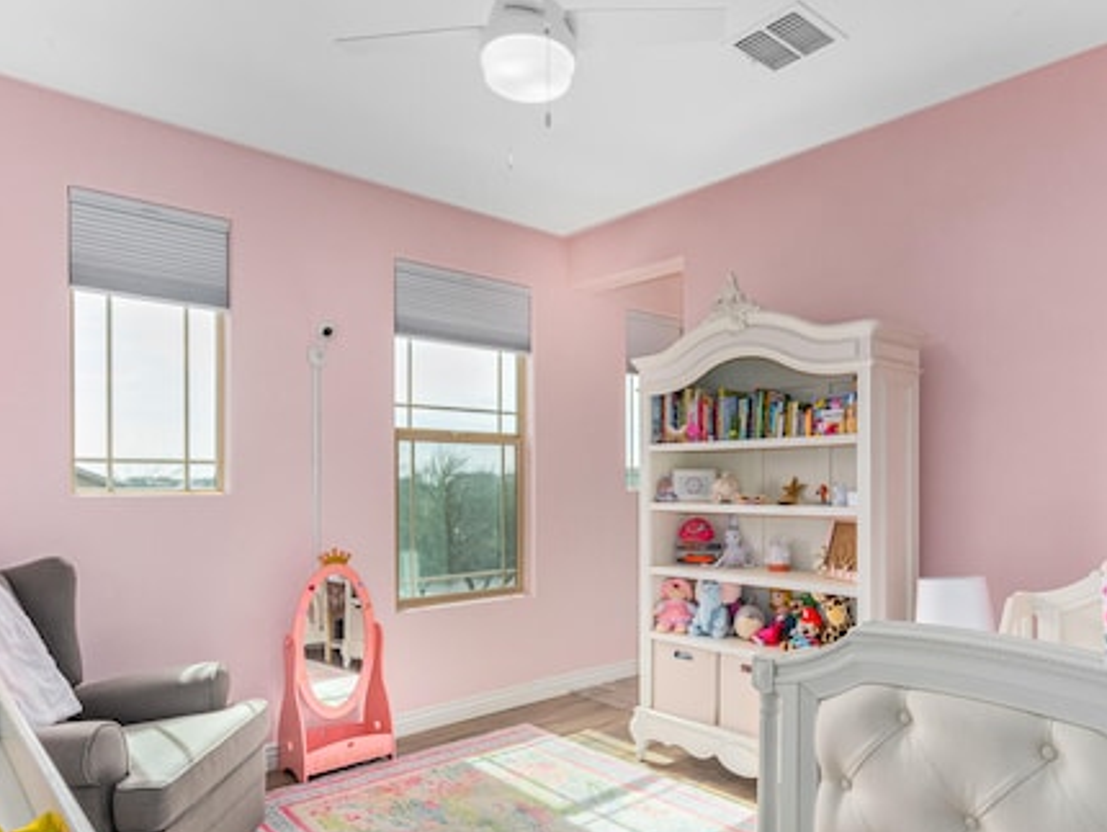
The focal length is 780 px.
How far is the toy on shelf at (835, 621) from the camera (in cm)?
296.2
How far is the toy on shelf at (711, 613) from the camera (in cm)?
332.6
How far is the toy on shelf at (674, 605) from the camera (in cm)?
345.5
